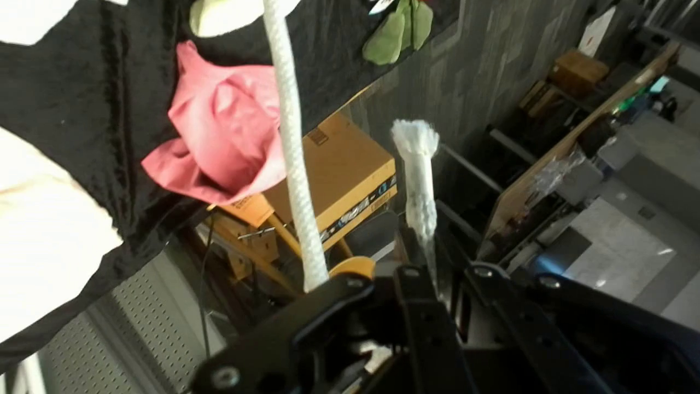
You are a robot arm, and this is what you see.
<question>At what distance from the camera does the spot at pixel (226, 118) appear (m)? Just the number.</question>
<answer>0.475</answer>
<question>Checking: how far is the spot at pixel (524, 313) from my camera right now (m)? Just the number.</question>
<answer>0.098</answer>
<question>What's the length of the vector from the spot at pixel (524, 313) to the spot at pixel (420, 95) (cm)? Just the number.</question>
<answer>210.8</answer>
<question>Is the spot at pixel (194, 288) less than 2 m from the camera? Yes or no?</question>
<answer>yes</answer>
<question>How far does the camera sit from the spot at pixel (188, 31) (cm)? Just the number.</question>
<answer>42.5</answer>
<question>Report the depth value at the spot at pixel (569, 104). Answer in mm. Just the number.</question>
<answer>3126</answer>
